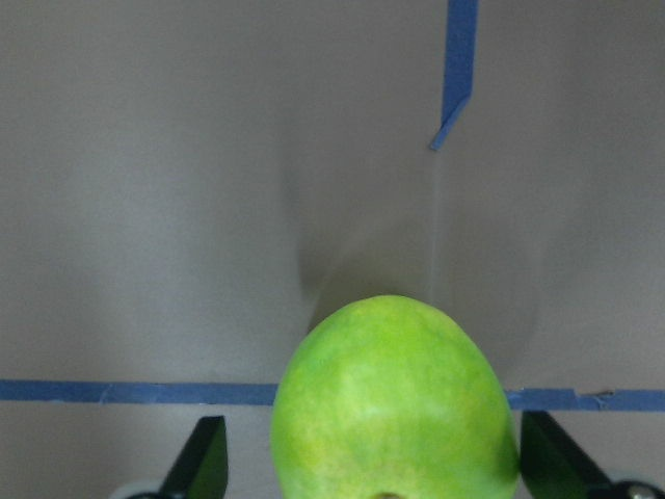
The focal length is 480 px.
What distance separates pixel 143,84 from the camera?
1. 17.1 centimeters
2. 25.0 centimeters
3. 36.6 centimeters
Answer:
1. 17.1 centimeters
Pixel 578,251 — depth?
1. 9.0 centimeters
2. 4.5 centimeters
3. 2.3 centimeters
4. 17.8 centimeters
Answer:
4. 17.8 centimeters
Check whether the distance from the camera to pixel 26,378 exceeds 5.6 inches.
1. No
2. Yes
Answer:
2. Yes
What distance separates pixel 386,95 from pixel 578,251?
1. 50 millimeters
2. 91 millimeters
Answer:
2. 91 millimeters
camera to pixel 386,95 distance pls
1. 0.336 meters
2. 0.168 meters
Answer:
2. 0.168 meters
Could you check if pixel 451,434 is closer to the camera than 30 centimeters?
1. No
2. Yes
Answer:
2. Yes
